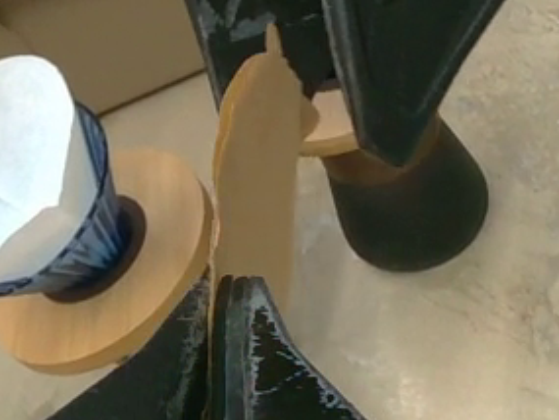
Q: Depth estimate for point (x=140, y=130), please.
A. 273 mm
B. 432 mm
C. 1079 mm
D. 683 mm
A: D
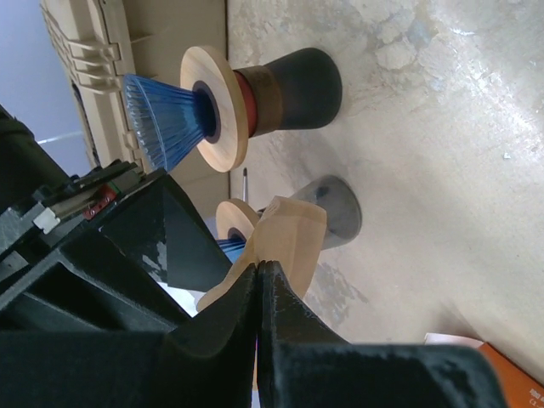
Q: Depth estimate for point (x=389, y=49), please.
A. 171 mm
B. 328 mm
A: B
